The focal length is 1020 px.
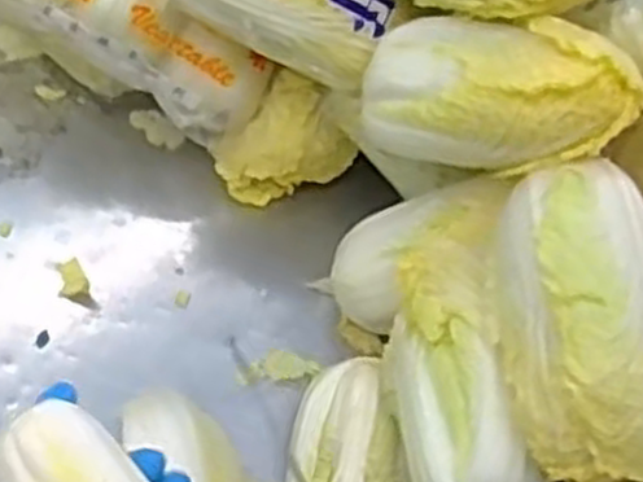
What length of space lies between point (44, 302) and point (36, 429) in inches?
9.50

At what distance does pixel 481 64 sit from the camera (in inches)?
19.25

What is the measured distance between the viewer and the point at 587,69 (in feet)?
1.488

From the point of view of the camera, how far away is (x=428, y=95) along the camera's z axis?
1.613 ft

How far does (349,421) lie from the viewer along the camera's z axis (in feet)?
1.689

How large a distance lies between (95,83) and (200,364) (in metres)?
0.191

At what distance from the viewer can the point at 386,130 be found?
0.521 metres

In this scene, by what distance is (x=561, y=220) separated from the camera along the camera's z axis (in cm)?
45.3

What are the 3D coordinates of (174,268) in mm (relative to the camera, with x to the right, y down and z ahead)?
(-90, 17, 619)

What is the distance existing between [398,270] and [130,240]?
0.608ft

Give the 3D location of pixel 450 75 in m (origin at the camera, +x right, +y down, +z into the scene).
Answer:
(0.061, -0.079, 0.494)

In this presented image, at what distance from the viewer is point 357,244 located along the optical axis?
56.7 cm

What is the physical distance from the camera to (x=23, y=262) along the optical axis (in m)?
0.610

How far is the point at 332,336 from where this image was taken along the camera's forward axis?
23.54 inches

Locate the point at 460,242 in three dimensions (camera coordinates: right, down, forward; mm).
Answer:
(70, 1, 523)
